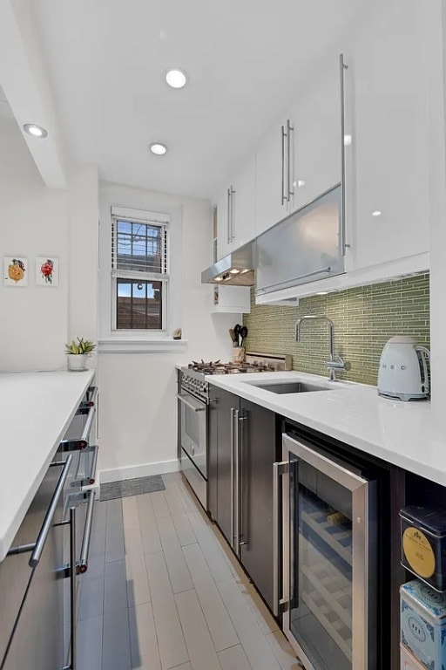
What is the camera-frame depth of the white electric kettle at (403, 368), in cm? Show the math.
Edge pixels: (404, 335), (404, 401)
Physical size across the line of sight ≈ 25.7 cm
Apparent size = 401 − 335 = 66 px
Focal length ≈ 320 px
Distance = focal length × physical size ÷ apparent size = 320 × 25.7 ÷ 66 = 124.6 cm
